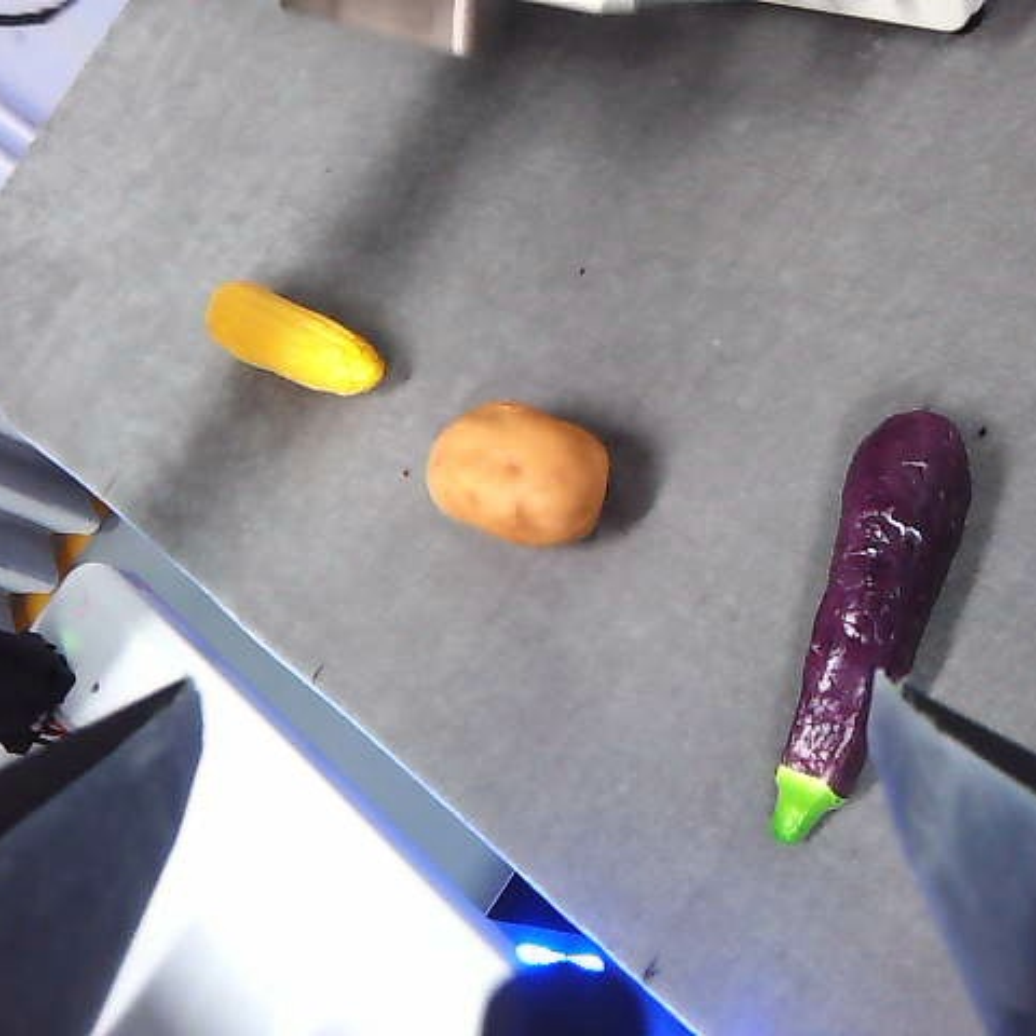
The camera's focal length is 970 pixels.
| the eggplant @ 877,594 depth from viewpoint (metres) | 0.351 |
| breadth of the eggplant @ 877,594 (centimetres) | 3.7 |
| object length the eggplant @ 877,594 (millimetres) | 152 |
